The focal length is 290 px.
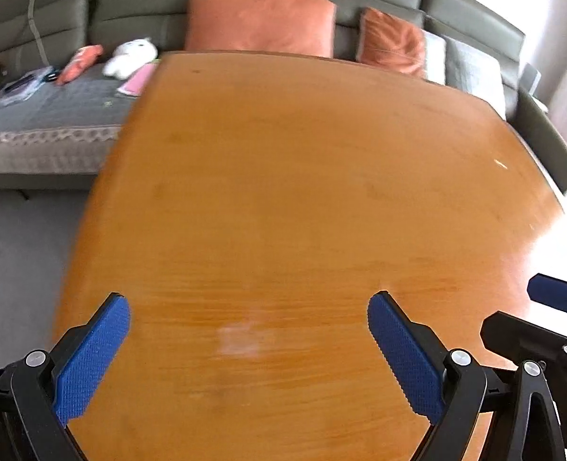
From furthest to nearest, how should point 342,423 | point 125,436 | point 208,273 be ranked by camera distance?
point 208,273 > point 342,423 > point 125,436

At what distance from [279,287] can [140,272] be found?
10.6 centimetres

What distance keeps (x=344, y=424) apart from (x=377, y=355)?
0.056m

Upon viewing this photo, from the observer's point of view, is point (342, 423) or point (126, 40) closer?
point (342, 423)

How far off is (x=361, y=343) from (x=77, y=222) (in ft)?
3.745

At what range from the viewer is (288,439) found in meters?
0.153

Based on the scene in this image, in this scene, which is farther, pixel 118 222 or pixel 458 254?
pixel 458 254

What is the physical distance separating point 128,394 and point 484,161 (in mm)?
531

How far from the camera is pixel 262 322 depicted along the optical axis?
198mm

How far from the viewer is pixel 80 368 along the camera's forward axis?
0.063 metres

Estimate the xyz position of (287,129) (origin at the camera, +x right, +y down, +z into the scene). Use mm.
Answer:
(6, -117, 327)

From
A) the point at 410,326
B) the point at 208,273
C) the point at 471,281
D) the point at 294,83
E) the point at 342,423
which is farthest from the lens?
the point at 294,83

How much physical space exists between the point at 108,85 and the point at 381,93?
86.9 centimetres

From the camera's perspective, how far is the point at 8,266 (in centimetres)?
77.1

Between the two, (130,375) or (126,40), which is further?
(126,40)

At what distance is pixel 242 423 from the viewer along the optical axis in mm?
155

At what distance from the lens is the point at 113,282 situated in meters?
0.192

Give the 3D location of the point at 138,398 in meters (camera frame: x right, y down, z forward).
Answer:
(-0.090, 0.110, 0.150)

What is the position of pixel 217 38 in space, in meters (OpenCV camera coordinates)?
(-0.215, -0.677, 0.857)

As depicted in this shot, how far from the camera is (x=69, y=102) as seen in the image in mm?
715

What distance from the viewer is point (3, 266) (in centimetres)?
76.3

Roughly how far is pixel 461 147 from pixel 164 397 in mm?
486

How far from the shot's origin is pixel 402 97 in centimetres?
44.3
